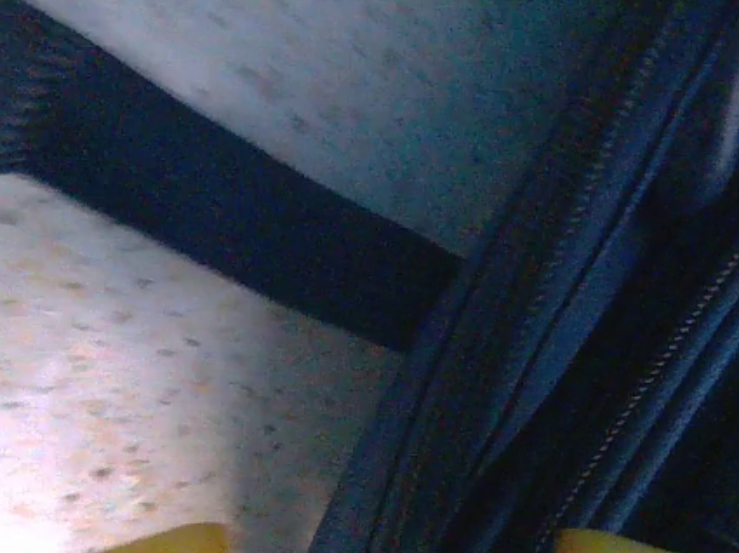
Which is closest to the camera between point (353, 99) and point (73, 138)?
point (73, 138)

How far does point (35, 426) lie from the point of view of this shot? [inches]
4.8 inches

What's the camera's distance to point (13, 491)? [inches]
4.8 inches

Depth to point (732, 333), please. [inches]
4.4 inches

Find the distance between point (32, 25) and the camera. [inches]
4.2 inches

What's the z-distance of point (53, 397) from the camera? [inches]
4.8 inches

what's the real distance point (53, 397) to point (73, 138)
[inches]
1.8 inches

